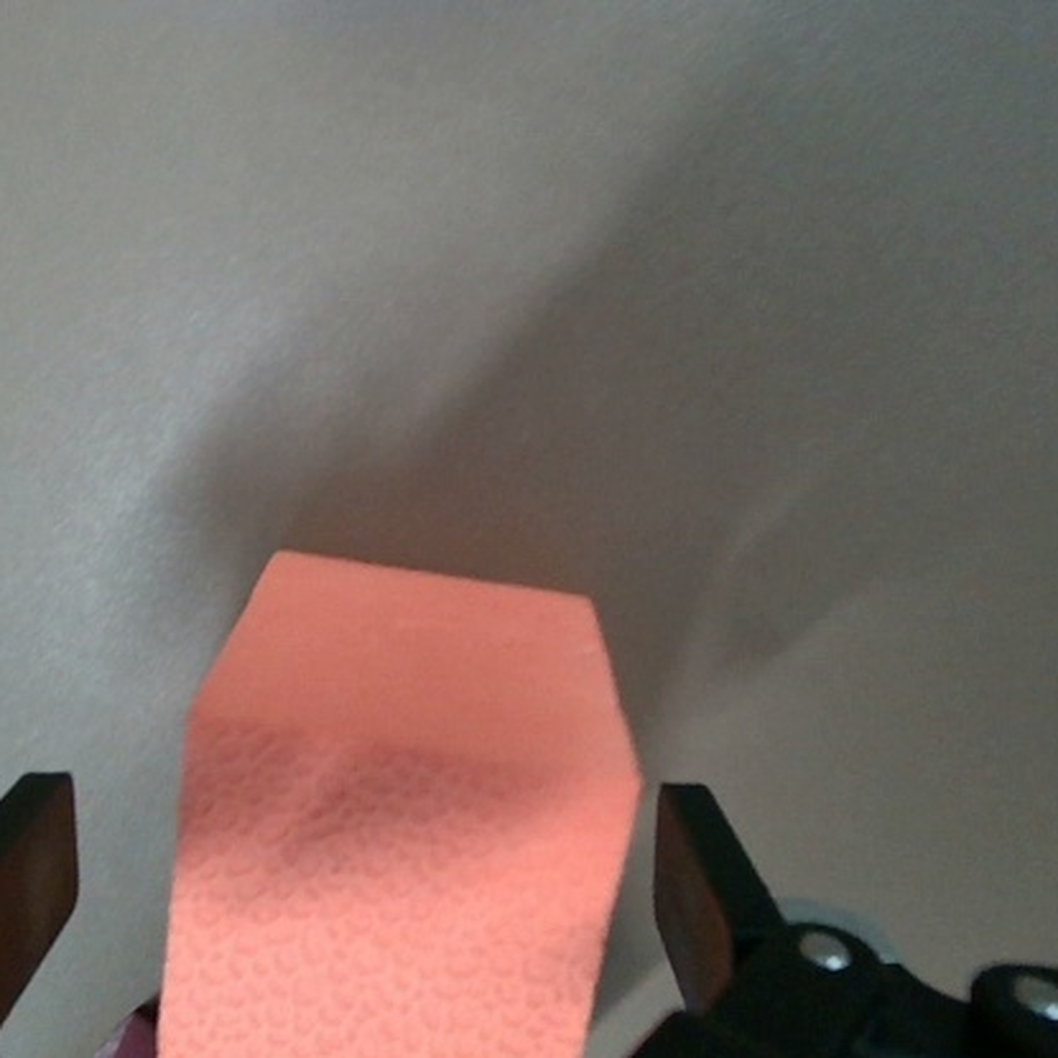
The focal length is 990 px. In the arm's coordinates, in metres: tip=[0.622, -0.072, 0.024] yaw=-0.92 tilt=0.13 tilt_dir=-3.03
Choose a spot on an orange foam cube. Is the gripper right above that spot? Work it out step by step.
Orange foam cube: at (401, 834)
Spot straight below the gripper: (366, 833)
Error right in the image ≈ 0.009 m
Error up in the image ≈ 0.020 m
Image right, in the arm's axes = (cos(yaw), sin(yaw)) = (cos(-0.92), sin(-0.92)) = (0.606, -0.796)
Image up, in the arm's axes = (-sin(yaw), cos(yaw)) = (0.796, 0.606)
Move = error right × image right + error up × image up = 0.009 × (0.606, -0.796) + 0.020 × (0.796, 0.606) = (0.021, 0.005) m
New position = tip + move = (0.622, -0.072) + (0.021, 0.005) = (0.643, -0.067) m
Length of the move = √(0.021² + 0.005²) = 0.022 m
Lined up (within 0.02 m)? 0.022 ≥ 0.02, so no
